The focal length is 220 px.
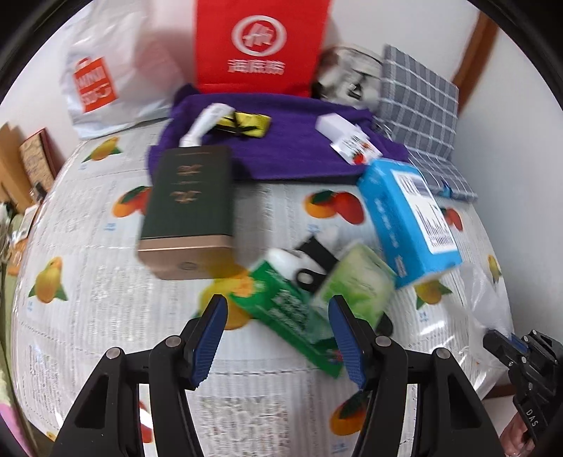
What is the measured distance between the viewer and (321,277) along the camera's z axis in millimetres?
194

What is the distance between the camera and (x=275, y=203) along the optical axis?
0.830 feet

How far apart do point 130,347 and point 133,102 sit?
363mm

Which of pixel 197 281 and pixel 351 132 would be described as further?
pixel 351 132

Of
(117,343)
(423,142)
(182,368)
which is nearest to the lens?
(182,368)

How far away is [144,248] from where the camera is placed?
13.8 cm

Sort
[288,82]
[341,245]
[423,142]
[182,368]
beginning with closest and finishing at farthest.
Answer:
[182,368]
[341,245]
[288,82]
[423,142]

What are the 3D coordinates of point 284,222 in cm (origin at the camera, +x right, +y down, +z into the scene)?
(0.7, -2.5, 24.2)

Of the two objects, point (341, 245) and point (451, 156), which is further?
point (451, 156)

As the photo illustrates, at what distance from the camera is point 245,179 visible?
0.251m

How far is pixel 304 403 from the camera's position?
153 mm

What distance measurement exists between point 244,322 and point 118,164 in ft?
0.983

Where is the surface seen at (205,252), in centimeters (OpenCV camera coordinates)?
(-5.4, 0.6, 15.3)

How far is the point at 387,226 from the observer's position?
9.11 inches

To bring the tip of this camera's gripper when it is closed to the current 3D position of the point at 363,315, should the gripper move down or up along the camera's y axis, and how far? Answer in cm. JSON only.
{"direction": "down", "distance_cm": 2.3}

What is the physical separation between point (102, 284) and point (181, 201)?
0.436ft

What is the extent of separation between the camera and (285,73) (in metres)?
0.310

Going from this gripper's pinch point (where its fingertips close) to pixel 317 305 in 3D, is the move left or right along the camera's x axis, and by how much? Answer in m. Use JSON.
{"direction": "right", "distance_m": 0.030}

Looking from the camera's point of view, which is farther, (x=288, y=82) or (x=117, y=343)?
(x=288, y=82)

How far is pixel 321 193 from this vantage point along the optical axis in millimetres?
272

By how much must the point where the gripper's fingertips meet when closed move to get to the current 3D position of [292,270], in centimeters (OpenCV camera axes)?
(1.3, -1.1, 6.5)

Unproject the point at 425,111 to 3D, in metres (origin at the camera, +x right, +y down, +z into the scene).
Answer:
(0.318, -0.288, 0.319)

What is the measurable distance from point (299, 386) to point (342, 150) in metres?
0.312

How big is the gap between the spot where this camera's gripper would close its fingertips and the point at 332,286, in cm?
5.4

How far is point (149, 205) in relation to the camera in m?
0.156

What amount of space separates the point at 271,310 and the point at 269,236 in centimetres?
8.2

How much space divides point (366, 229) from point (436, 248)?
0.094 metres
